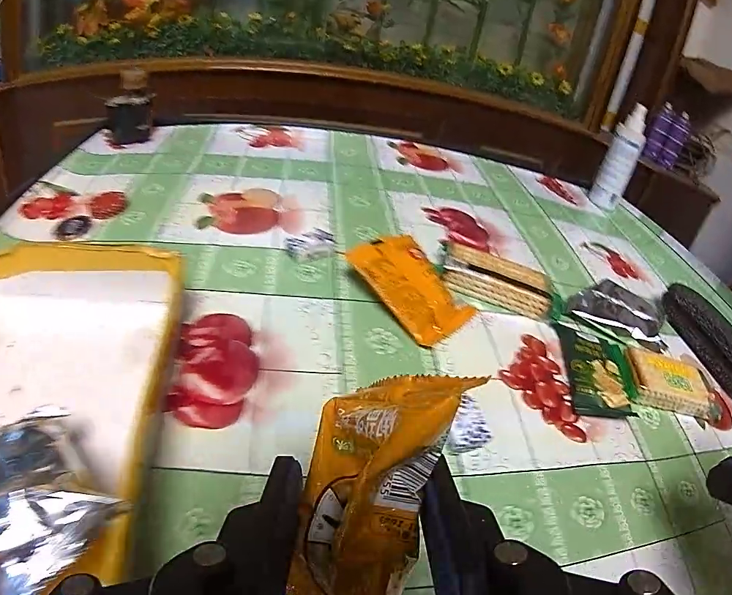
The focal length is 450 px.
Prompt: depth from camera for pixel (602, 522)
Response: 7.9in

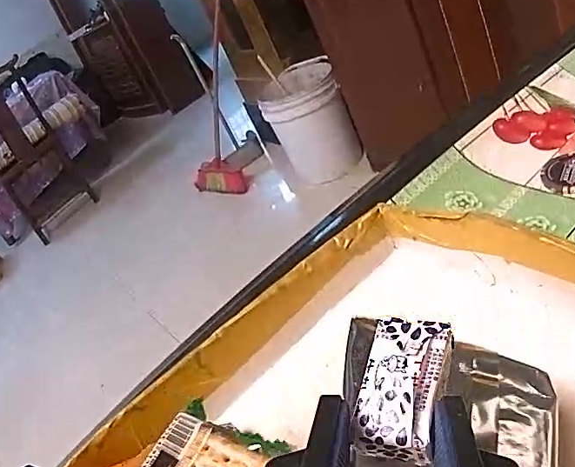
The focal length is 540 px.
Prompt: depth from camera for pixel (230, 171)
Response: 86.4in

